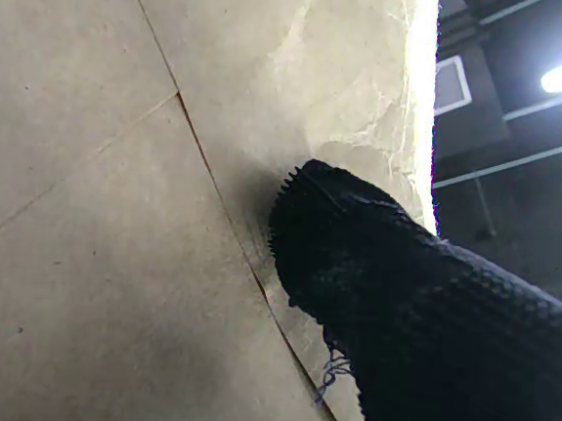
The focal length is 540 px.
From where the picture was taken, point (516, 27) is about 3706 mm away.
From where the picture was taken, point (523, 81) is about 3535 mm away.
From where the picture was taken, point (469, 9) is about 3871 mm away.
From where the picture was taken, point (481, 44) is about 3815 mm away.
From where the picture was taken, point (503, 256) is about 3330 mm away.
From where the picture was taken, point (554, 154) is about 3454 mm away.
